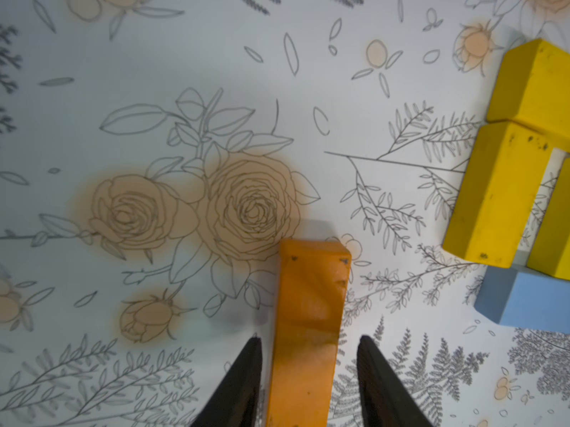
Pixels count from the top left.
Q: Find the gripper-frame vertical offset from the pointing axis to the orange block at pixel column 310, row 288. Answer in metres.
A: Up by 0.02 meters.
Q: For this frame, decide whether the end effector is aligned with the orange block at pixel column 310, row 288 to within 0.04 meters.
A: Yes.
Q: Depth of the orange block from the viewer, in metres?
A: About 0.09 meters.
